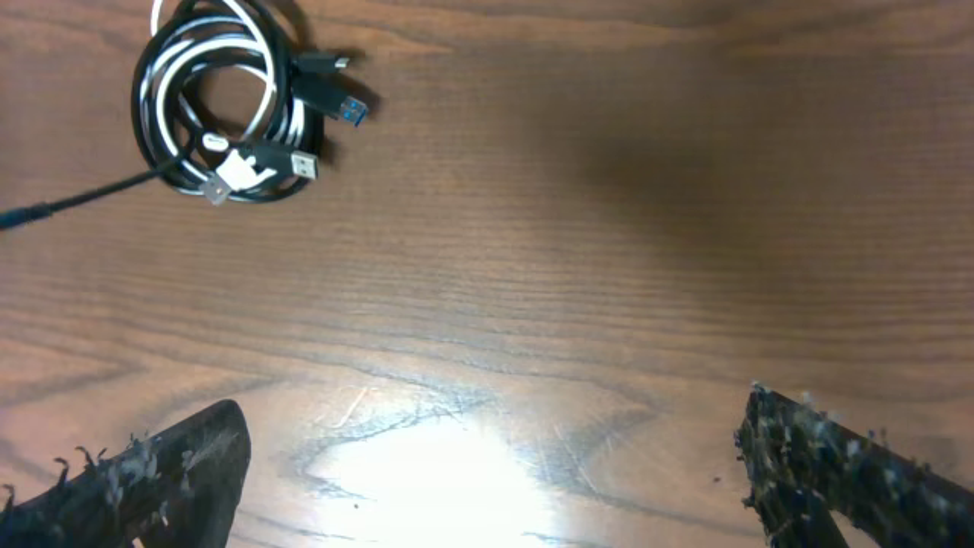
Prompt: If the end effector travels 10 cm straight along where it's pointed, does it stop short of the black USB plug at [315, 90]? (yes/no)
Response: yes

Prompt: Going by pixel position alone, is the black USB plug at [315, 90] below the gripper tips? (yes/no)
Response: No.

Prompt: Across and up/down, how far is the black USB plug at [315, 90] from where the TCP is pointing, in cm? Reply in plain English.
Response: Just 8.5 cm to the left and 5.1 cm up.

